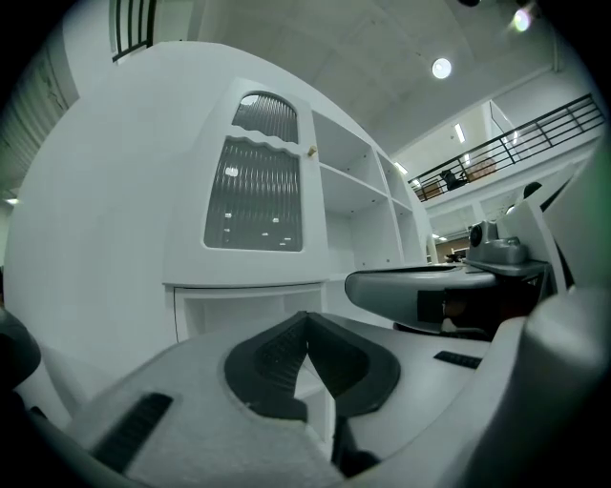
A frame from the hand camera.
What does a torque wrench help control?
How tightly a bolt is turned
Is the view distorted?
Yes, it has a strong fisheye distortion with dark corners.
How far does the surface at (271, 267) lie from the point of view of this shot?
0.243 m
The surface at (224, 117) and the surface at (207, 171): which one is nearer to the camera?
The surface at (207, 171)
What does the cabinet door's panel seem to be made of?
It seems to be made of ribbed glass.
Tell me the distance from the camera to the surface at (333, 223).
0.686 m
How far back from the lens is the cabinet door at (256, 195)?
0.264 m
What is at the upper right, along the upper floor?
It is a dark railing with horizontal bars.
